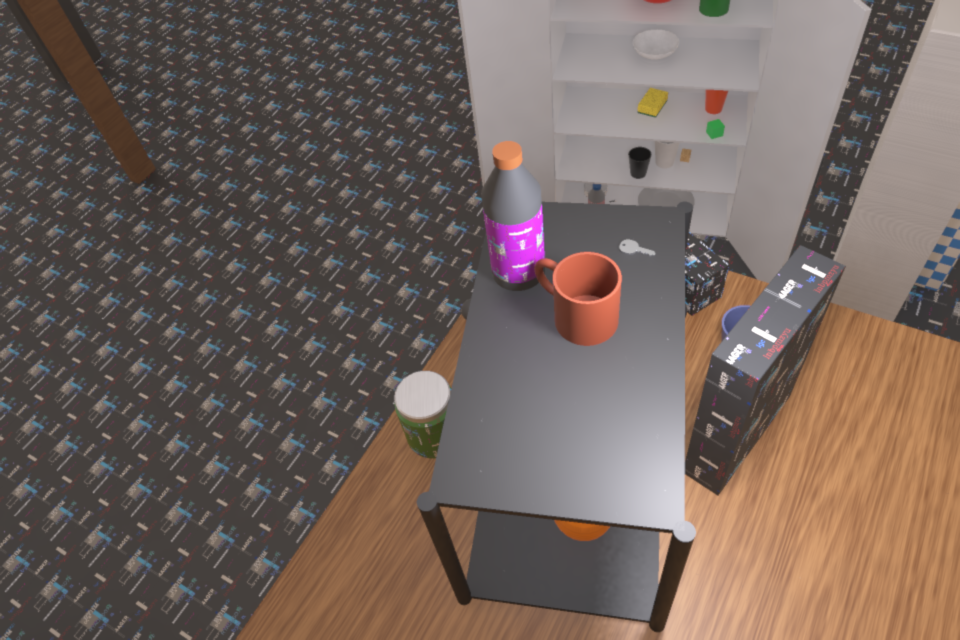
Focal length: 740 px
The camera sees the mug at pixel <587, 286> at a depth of 85.2 centimetres.
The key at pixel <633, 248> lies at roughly 90.2 centimetres from the camera.
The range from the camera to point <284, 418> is 228.1 centimetres.
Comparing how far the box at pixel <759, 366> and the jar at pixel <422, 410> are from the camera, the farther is the jar.
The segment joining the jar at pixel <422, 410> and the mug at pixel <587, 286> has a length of 30.9 centimetres.
